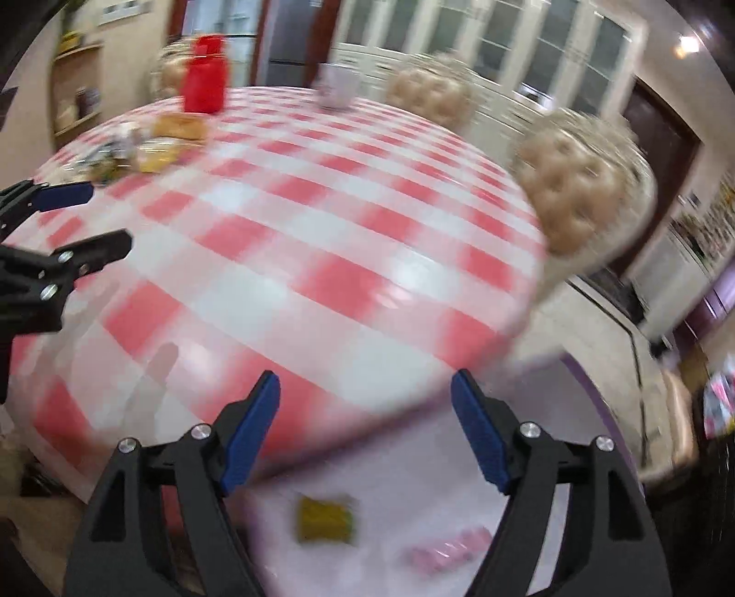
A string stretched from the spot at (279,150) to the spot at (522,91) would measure 80.2 inches.
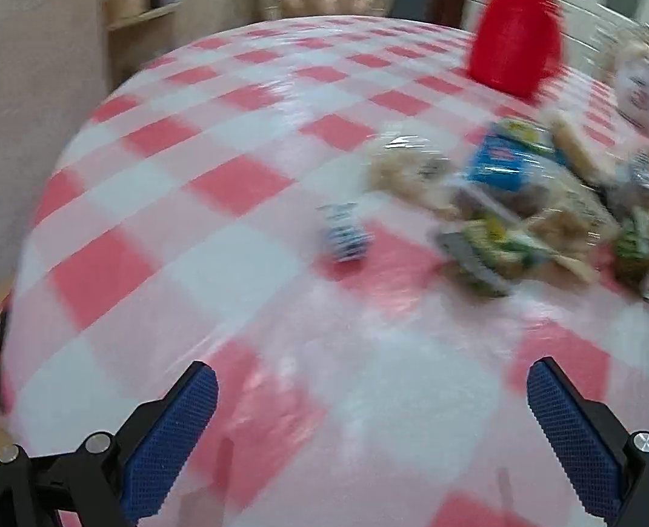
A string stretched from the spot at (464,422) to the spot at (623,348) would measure 4.8 inches.
